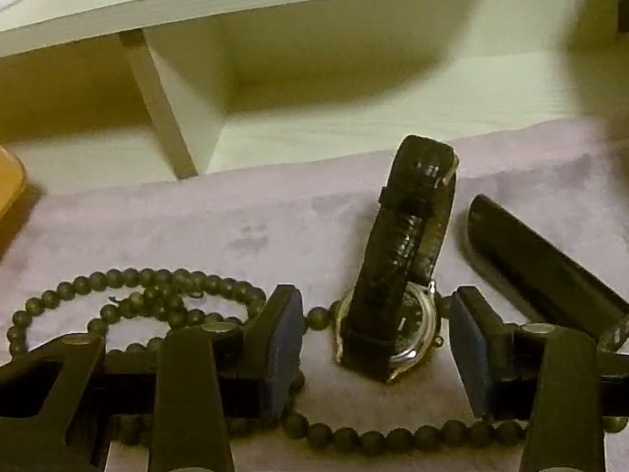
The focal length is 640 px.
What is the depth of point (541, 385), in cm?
7.7
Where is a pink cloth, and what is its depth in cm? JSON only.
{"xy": [225, 208], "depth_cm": 27.9}
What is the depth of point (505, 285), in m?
0.217
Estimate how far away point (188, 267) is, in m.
0.254
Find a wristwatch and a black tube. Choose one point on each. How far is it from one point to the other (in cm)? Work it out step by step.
Wristwatch: at (399, 284), depth ≈ 18.9 cm
Black tube: at (547, 267), depth ≈ 20.4 cm
Gap in the image plane ≈ 5.0 cm
Depth gap = 20.4 - 18.9 = 1.5 cm
Total distance = √(gap in the image plane² + depth gap²) = √(5.0² + 1.5²) = 5.2 cm
